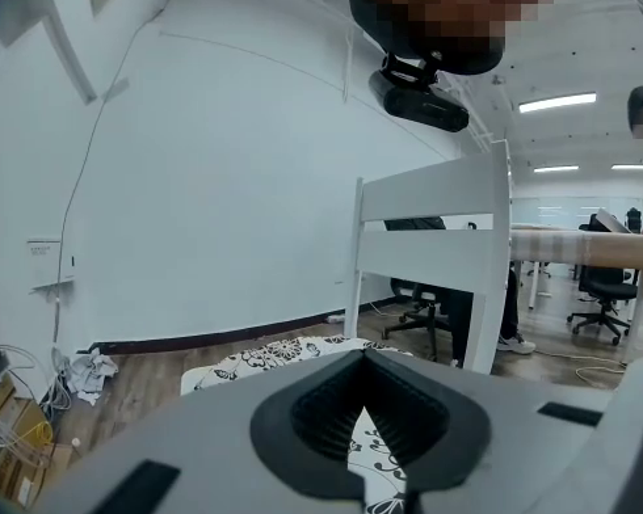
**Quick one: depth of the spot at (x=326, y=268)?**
roughly 1.53 m

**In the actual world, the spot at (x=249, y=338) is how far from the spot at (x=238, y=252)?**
roughly 0.58 m

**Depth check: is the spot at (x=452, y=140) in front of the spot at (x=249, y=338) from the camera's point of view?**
no

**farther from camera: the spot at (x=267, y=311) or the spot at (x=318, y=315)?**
the spot at (x=318, y=315)

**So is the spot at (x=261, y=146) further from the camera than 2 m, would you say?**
no

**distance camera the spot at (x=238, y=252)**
roughly 1.19 m

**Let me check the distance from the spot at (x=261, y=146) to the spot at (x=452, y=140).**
roughly 2.77 m

